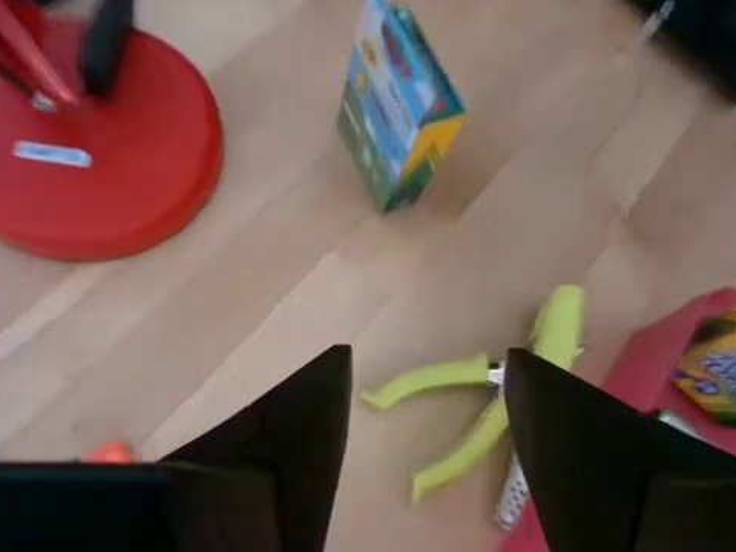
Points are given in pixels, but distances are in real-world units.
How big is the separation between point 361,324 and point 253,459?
24.1 cm

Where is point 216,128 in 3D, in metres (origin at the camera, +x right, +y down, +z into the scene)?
(-0.091, -0.089, 0.301)

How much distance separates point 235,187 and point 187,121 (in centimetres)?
4.6

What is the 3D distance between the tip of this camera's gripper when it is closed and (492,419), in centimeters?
18.6

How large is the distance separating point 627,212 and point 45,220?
0.378 meters

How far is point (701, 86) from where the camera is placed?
0.427 metres

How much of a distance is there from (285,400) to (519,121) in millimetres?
350

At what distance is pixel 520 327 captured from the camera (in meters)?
0.320

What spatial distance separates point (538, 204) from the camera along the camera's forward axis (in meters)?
0.353

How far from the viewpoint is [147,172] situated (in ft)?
0.908

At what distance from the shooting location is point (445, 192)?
34.1 centimetres

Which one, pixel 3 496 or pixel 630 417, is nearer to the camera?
pixel 3 496

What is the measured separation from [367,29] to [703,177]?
307 millimetres

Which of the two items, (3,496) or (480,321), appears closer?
(3,496)

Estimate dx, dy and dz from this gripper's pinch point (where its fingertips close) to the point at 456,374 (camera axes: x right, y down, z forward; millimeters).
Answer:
(37, 36, 170)

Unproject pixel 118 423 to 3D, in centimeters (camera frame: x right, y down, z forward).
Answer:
(-12.9, 7.7, 25.9)

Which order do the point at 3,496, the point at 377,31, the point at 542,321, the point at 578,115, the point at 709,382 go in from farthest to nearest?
the point at 578,115 > the point at 709,382 > the point at 542,321 > the point at 377,31 > the point at 3,496

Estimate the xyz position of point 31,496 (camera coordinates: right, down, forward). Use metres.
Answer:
(-0.024, 0.016, 0.036)

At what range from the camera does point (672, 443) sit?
0.207 ft

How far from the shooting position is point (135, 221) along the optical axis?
269 mm

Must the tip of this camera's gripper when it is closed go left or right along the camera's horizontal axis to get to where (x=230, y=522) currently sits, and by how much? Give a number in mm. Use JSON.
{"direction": "left", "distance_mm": 25}

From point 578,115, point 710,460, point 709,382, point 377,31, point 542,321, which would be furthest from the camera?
point 578,115

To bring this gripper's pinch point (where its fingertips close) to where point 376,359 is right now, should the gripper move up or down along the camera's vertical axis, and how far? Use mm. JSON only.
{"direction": "down", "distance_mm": 30}

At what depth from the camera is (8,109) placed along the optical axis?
270 mm

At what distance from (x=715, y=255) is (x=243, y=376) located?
355 mm

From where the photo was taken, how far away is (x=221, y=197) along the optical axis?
1.011 feet

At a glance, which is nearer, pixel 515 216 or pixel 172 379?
pixel 172 379
